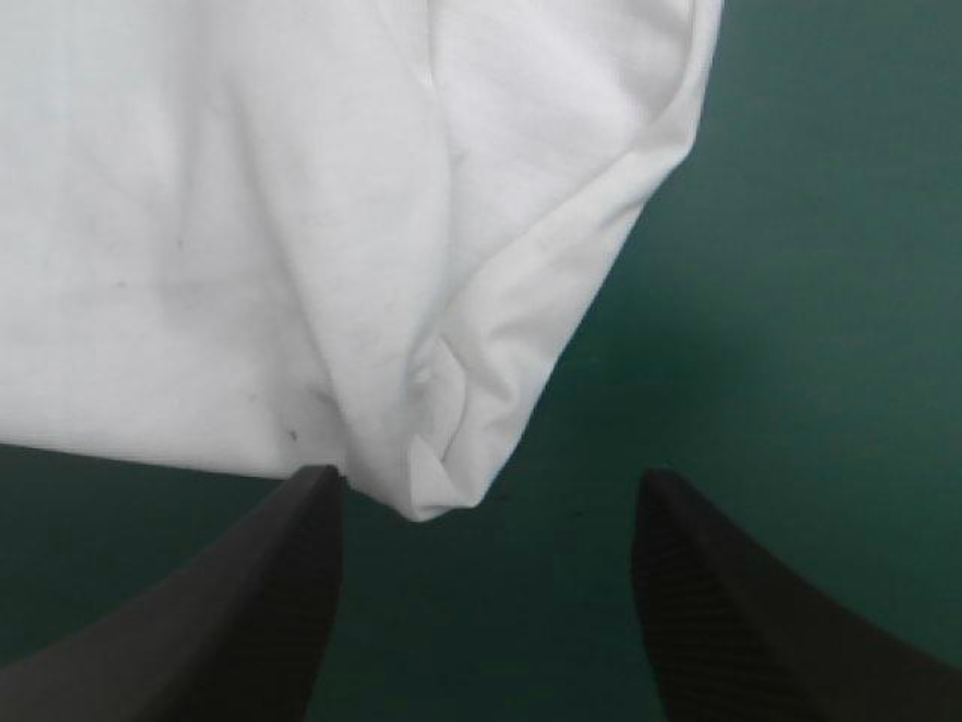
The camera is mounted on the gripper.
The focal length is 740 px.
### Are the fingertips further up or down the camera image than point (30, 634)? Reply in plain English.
The fingertips are further up in the camera image.

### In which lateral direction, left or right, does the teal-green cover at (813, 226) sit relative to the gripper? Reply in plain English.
To reach the teal-green cover at (813, 226), the hand has to go right.

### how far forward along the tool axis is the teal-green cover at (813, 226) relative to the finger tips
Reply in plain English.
The forward offset of the teal-green cover at (813, 226) from the gripper's fingertips along the approach axis is 0.063 m.

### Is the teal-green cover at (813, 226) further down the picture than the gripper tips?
No.

